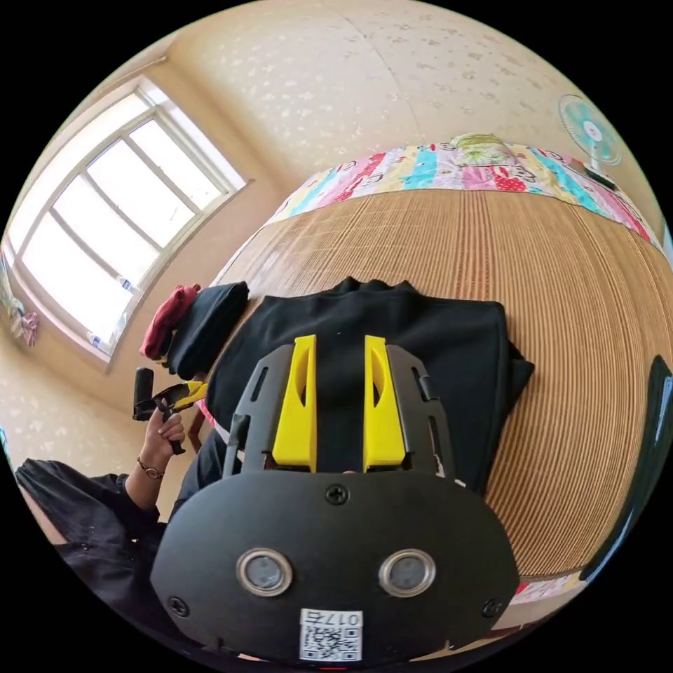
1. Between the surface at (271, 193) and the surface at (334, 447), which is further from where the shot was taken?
the surface at (271, 193)
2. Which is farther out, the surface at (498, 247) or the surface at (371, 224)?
the surface at (371, 224)
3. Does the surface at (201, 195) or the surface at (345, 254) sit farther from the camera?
the surface at (201, 195)
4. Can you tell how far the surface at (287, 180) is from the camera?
57.5 in
